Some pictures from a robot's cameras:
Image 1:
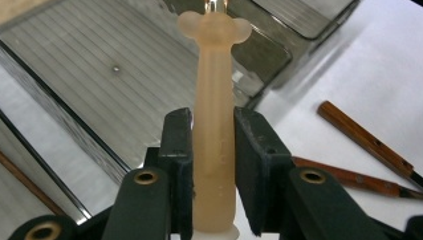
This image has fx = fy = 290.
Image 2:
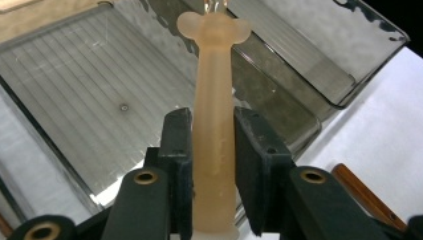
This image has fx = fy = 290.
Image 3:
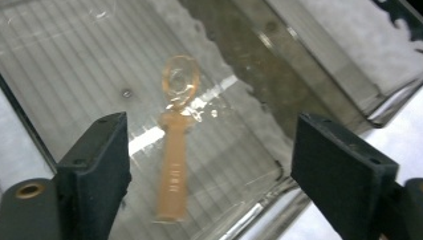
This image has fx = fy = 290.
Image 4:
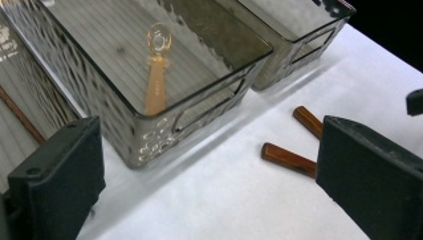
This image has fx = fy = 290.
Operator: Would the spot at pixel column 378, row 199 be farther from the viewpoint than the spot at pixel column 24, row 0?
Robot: No.
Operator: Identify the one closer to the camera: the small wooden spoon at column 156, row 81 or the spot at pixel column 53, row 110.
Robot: That would be the spot at pixel column 53, row 110.
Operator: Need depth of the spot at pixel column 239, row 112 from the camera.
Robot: I'd estimate 12 inches.
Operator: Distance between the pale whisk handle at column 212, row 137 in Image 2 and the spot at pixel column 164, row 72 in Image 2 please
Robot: Roughly 8 inches in a straight line.
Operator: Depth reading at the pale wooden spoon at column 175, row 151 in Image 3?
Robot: Somewhere near 8 inches.
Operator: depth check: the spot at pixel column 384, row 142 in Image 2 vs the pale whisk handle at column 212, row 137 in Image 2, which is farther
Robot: It's the spot at pixel column 384, row 142 in Image 2.
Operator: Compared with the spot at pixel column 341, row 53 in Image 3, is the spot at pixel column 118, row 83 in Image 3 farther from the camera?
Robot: No.
